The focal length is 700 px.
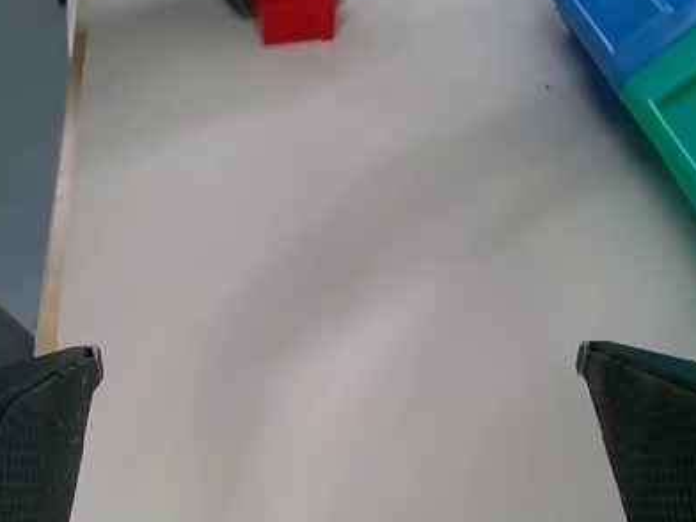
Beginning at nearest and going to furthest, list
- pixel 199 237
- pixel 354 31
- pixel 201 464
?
pixel 201 464
pixel 199 237
pixel 354 31

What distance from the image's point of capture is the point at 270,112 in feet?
0.895

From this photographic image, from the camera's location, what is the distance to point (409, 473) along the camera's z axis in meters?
0.173

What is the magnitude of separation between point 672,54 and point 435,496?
158 millimetres

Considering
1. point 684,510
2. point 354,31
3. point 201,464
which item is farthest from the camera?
point 354,31

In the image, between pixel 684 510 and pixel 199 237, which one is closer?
pixel 684 510

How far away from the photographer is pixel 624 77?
240 mm

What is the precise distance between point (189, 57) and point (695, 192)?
19.7 centimetres

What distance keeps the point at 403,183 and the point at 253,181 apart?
0.173ft

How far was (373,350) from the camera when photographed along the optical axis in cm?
19.9

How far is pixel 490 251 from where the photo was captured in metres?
0.230

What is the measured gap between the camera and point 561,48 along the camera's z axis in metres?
0.318

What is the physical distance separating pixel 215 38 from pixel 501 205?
5.71 inches

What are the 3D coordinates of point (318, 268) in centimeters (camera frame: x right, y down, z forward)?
(-0.9, 0.3, 22.0)

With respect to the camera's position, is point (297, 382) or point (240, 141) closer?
point (297, 382)

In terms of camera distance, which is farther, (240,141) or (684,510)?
(240,141)

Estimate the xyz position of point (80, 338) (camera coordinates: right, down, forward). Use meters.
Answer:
(-0.075, 0.022, 0.194)

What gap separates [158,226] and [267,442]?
0.284 ft

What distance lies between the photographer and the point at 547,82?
0.300 m

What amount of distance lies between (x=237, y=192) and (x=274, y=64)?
0.258ft

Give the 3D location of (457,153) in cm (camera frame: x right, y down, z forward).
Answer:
(4.0, -3.9, 26.5)

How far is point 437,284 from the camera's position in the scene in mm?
218

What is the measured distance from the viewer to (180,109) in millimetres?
269
